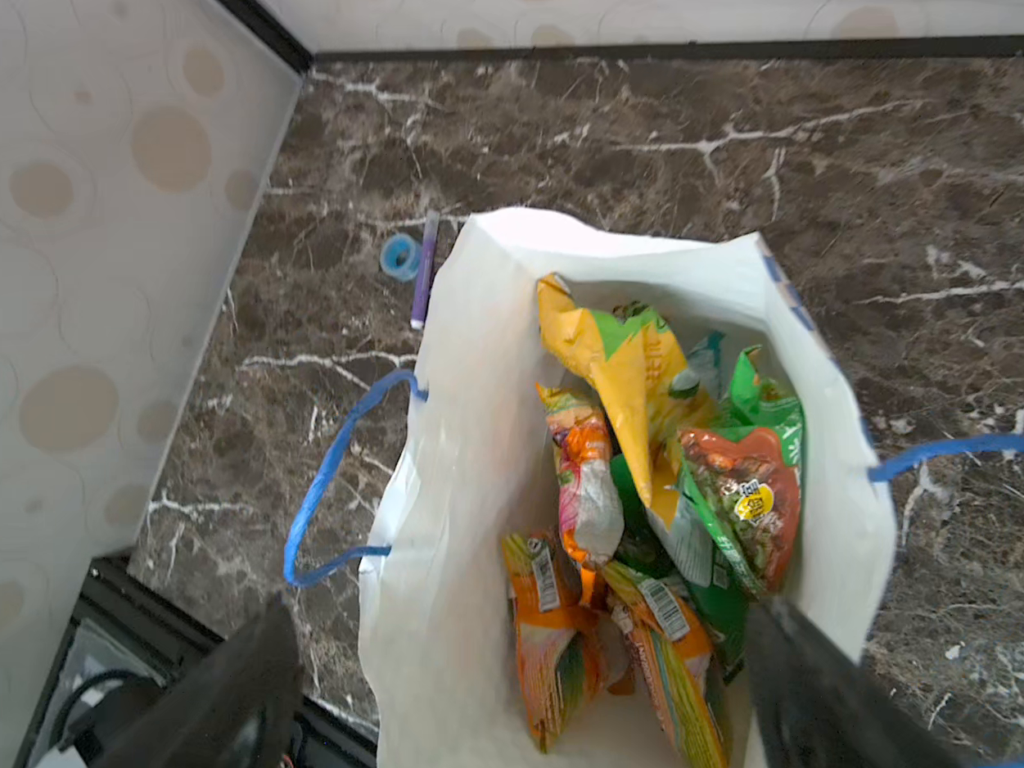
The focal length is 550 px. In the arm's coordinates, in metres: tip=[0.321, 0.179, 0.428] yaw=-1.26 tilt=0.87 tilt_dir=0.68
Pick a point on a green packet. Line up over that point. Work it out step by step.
Green packet: at (742, 472)
Spot straight below the gripper: (708, 543)
Error right in the image ≈ 0.029 m
Error up in the image ≈ 0.040 m
Image right, in the arm's axes = (cos(yaw), sin(yaw)) = (cos(-1.26), sin(-1.26)) = (0.306, -0.952)
Image up, in the arm's axes = (-sin(yaw), cos(yaw)) = (0.952, 0.306)
Move = error right × image right + error up × image up = 0.029 × (0.306, -0.952) + 0.040 × (0.952, 0.306) = (0.047, -0.015) m
New position = tip + move = (0.321, 0.179) + (0.047, -0.015) = (0.368, 0.164) m
Distance to move = √(0.047² + (-0.015)²) = 0.049 m
Lined up before the move (within 0.02 m)? 0.049 ≥ 0.02, so no
